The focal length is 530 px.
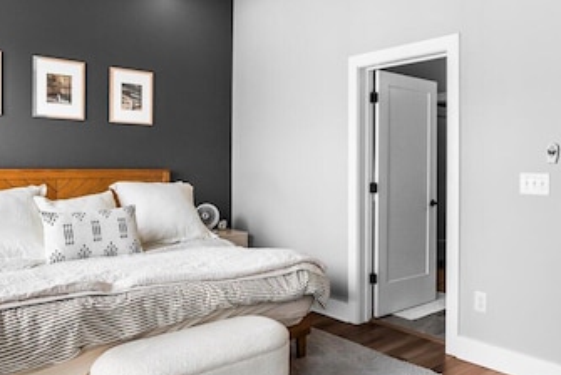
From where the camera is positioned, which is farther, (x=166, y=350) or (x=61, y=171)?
(x=61, y=171)

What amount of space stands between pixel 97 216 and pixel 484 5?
2659mm

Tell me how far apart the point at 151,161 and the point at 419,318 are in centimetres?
259

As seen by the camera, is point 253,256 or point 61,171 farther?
point 61,171

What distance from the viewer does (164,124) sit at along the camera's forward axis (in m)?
4.75

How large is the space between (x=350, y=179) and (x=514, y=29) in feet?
5.17

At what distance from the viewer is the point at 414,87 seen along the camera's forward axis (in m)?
4.22

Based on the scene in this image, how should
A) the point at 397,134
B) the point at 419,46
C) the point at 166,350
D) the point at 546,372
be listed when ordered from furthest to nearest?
1. the point at 397,134
2. the point at 419,46
3. the point at 546,372
4. the point at 166,350

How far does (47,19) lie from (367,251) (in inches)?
117

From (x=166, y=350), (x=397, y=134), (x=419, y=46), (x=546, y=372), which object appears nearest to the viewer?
(x=166, y=350)

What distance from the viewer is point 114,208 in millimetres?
3662

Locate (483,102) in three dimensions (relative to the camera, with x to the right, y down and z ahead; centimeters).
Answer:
(122, -51, 303)

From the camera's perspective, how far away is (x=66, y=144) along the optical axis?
4.27 metres

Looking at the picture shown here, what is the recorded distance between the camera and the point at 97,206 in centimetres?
366

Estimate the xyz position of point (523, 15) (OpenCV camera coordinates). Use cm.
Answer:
(137, -97, 281)

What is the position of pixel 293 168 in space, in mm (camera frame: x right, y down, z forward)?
(129, -166, 4455)

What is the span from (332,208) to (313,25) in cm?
147

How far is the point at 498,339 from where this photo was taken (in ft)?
9.88

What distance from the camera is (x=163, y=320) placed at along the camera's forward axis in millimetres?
2446

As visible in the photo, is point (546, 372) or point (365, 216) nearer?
point (546, 372)

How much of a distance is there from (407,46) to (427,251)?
185 cm

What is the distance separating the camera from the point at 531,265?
2.83 metres

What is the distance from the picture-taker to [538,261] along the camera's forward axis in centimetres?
280
